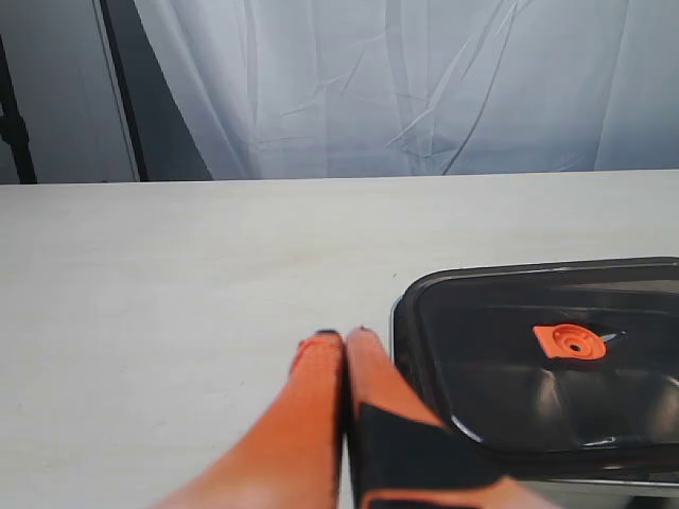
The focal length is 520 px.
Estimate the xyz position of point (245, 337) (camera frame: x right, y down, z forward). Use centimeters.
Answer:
(-7.5, 8.7, 42.7)

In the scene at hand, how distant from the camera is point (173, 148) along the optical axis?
105.5 centimetres

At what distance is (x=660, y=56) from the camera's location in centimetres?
71.3

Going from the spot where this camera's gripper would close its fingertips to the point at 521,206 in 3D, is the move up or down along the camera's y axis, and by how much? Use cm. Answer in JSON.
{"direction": "up", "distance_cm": 6.1}

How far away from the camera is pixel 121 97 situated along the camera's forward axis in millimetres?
1003

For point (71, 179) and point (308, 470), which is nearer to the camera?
point (308, 470)

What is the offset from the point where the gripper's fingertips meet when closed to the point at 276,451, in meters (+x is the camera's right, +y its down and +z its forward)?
(-0.010, -0.002, -0.049)

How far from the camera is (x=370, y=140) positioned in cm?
76.5

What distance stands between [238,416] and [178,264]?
208 millimetres

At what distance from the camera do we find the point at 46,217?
612mm

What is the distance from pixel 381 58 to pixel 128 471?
0.576 m

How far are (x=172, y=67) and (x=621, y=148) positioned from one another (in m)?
0.667

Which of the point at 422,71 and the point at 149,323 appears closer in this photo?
the point at 149,323

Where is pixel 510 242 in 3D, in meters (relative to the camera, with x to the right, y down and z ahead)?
(0.182, 0.012, 0.552)

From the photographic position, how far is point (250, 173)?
2.656 ft

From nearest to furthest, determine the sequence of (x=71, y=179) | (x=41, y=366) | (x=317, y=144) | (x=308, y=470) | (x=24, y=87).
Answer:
1. (x=308, y=470)
2. (x=41, y=366)
3. (x=317, y=144)
4. (x=24, y=87)
5. (x=71, y=179)

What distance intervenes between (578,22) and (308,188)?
417 mm

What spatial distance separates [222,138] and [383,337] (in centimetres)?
48.8

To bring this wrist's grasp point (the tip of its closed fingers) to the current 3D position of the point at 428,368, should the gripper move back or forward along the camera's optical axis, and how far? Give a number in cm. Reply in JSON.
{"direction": "forward", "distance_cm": 17.8}

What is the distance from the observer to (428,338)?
32.1 centimetres

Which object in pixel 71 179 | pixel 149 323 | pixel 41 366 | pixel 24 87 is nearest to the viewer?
pixel 41 366

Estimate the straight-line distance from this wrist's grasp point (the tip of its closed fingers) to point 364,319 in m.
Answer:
0.328

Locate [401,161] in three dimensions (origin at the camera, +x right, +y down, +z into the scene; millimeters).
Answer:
(96, -104, 783)

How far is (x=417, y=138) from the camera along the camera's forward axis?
0.767 metres

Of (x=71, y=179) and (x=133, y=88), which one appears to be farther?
(x=71, y=179)

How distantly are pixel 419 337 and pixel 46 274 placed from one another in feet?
1.263

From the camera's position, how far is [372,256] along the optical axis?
1.736 ft
